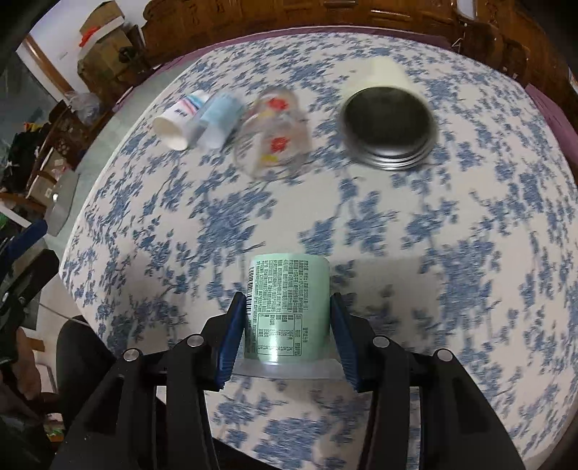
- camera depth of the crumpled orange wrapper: Not found.
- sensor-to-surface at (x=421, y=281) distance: 6.0 inches.
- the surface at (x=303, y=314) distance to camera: 4.1 inches.
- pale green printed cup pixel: (x=287, y=307)
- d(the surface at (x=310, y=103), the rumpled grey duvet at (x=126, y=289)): Rumpled grey duvet not visible.
